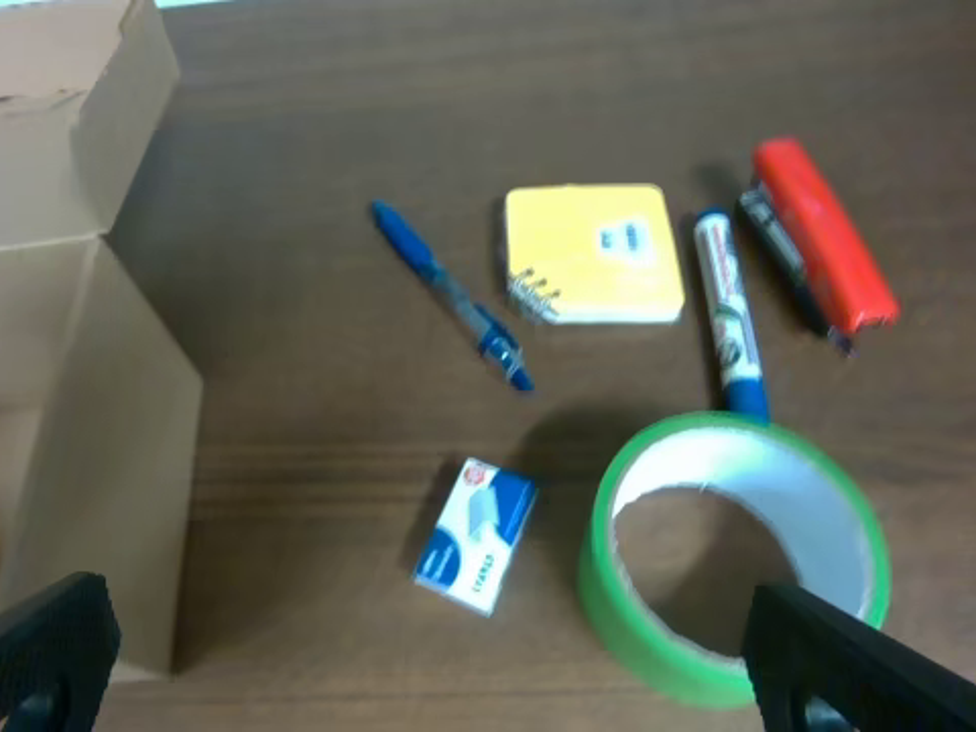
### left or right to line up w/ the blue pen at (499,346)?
Right.

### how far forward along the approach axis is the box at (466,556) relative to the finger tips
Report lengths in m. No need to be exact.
Roughly 0.12m.

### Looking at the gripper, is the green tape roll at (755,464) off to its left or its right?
Right.

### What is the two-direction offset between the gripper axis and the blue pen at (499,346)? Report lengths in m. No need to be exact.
0.03m right, 0.05m down.

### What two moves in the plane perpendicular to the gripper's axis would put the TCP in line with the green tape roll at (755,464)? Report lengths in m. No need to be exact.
0.12m right, 0.06m down.

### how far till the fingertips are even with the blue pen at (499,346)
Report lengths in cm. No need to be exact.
Roughly 21cm.

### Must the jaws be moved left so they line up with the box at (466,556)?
No.

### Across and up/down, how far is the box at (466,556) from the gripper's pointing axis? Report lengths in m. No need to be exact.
0.01m right, 0.10m down.

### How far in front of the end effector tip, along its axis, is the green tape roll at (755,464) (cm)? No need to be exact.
Roughly 13cm.

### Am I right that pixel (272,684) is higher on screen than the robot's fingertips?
No.

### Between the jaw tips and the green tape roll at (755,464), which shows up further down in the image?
The jaw tips.

